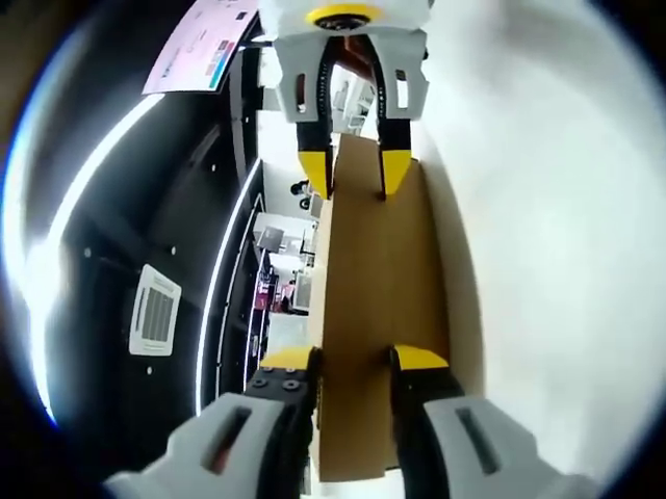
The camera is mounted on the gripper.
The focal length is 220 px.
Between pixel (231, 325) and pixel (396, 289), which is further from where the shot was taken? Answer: pixel (231, 325)
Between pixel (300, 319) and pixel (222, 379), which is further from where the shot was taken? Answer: pixel (222, 379)
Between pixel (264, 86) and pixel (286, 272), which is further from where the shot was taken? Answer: pixel (286, 272)
